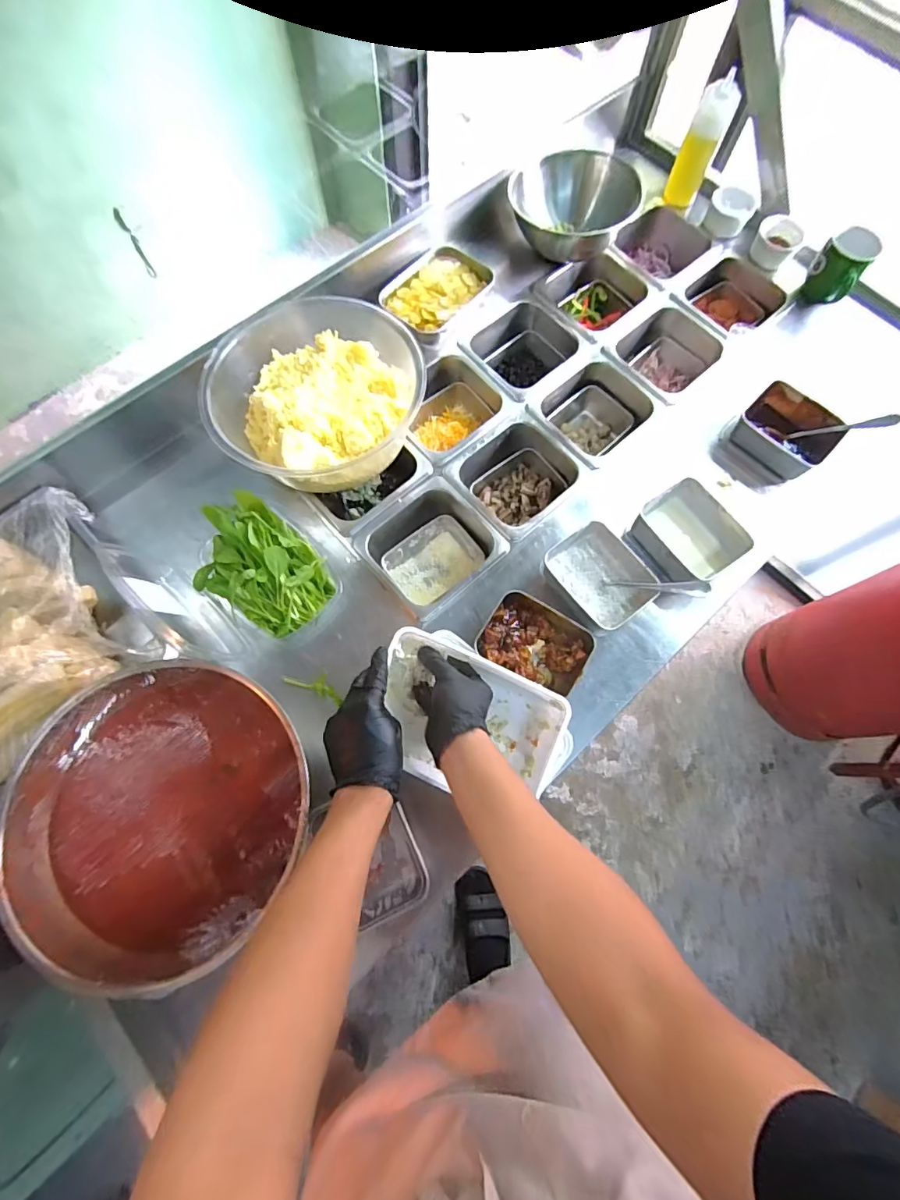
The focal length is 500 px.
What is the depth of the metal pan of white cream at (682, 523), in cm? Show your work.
Opposite edges: (653, 499), (723, 572)
True span ≈ 14.0 cm
Span in the image = sqrt((723 - 653)^2 + (572 - 499)^2) = 101 px
Depth = focal length * true span / span in the image = 500 * 14.0 / 101 = 69.3 cm
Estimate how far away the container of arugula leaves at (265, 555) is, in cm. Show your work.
Opposite edges: (202, 508), (322, 611)
True span ≈ 21.2 cm
Span in the image = sqrt((322 - 202)^2 + (611 - 508)^2) = 158 px
Depth = focal length * true span / span in the image = 500 * 21.2 / 158 = 67.1 cm
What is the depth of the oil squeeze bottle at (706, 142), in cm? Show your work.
Opposite edges: (732, 73), (674, 209)
True span ≈ 25.5 cm
Span in the image = sqrt((732 - 674)^2 + (209 - 73)^2) = 148 px
Depth = focal length * true span / span in the image = 500 * 25.5 / 148 = 86.1 cm
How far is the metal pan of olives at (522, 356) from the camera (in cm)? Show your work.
Opposite edges: (490, 374), (556, 318)
True span ≈ 15.0 cm
Span in the image = sqrt((556 - 490)^2 + (374 - 318)^2) = 87 px
Depth = focal length * true span / span in the image = 500 * 15.0 / 87 = 86.2 cm
